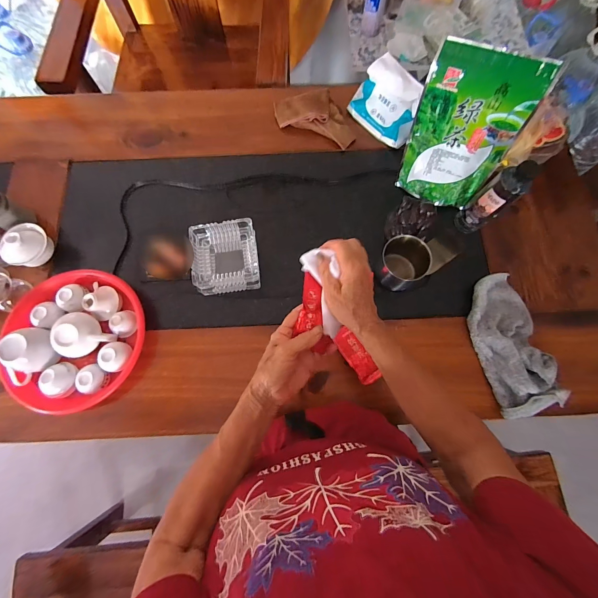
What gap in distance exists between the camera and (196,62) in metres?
1.22

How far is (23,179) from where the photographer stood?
0.67 metres

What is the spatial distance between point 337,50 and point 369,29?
19.29 inches

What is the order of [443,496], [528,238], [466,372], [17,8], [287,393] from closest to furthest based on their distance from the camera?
[443,496] → [287,393] → [466,372] → [528,238] → [17,8]

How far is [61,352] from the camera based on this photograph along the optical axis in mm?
526

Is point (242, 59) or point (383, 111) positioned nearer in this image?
point (383, 111)

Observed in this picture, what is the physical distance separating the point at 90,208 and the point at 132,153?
157 mm

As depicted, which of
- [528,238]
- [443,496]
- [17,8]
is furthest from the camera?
[17,8]

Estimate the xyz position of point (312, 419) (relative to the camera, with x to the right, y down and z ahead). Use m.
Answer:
(0.020, 0.186, 0.460)

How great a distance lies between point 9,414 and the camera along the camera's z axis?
0.52 m

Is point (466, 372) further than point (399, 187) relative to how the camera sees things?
No

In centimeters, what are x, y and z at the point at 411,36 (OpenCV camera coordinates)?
(34.9, -81.3, 91.7)

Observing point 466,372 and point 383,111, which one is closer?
point 466,372

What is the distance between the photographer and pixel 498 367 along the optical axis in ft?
1.76

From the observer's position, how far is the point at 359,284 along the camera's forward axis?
0.35 m

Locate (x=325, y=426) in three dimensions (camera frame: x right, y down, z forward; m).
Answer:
(0.039, 0.186, 0.438)

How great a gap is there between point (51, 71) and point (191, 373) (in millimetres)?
966

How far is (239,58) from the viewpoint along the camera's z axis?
50.34 inches

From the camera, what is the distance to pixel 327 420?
0.46 meters

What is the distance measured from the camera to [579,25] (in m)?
1.11

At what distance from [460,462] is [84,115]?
101.6 cm

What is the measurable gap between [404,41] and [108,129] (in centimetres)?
89.5

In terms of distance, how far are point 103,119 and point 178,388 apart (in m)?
0.67
